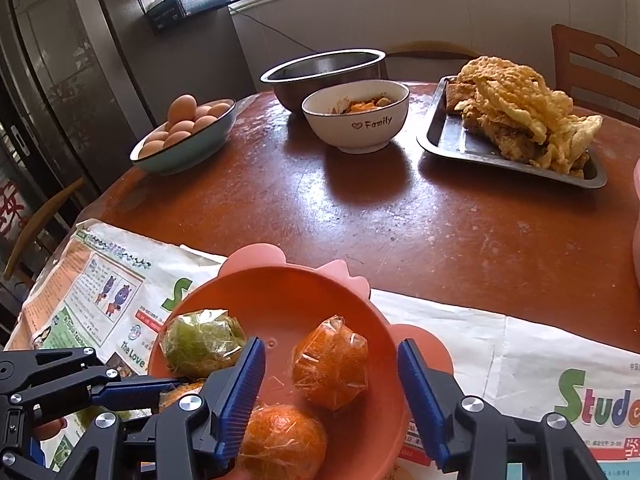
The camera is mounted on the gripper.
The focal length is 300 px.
Q1. Of the two upright gridlines in a rule-of-thirds overlay, which one, left or right, is more distant from the wrapped green fruit at (201, 340)?
A1. Right

Q2. In a selfie-style mirrored version of this photo, is the wrapped green fruit at (201, 340) on the left side?
A2. No

Q3. Which half, bottom or top, does the egg bowl at (183, 147) occupy after the frame is given a three-quarter turn anticlockwise?
A3. Top

